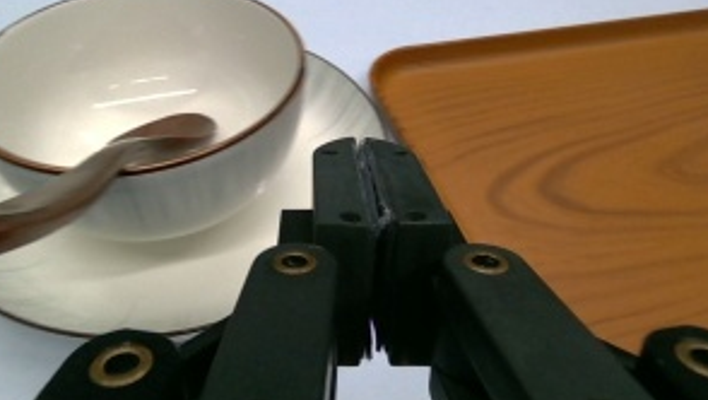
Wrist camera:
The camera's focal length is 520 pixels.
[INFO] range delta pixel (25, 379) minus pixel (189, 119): -5.4cm
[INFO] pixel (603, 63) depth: 32.9cm
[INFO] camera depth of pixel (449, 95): 29.3cm
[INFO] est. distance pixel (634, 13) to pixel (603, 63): 9.1cm
